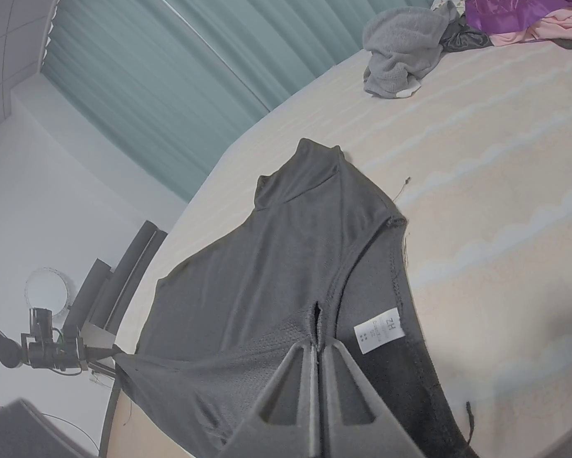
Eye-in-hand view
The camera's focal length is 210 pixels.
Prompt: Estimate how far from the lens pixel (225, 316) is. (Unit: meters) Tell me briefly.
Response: The camera sees pixel (225, 316) at a depth of 0.252 m.

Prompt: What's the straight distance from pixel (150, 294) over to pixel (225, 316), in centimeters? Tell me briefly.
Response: The 3D distance between pixel (150, 294) and pixel (225, 316) comes to 52.5 cm.

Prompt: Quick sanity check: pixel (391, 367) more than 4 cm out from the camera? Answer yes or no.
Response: yes

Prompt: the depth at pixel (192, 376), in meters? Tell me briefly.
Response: From the viewpoint of this photo, pixel (192, 376) is 0.207 m away.

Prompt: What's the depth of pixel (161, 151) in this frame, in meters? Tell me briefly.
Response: From the viewpoint of this photo, pixel (161, 151) is 2.069 m away.

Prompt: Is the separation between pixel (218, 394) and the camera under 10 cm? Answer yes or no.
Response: no

